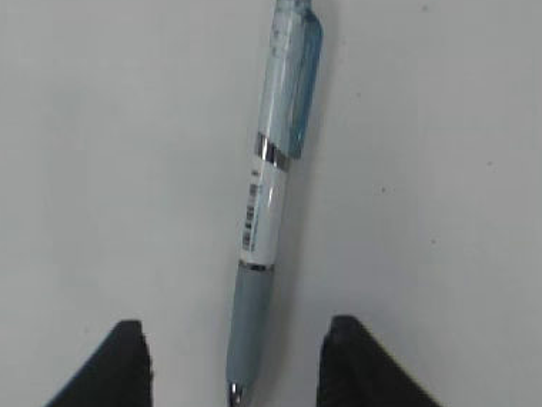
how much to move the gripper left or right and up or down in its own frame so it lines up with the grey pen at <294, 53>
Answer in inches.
0.8 in to the right, then 0.9 in up

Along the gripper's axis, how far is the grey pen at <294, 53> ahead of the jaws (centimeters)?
11.1 cm

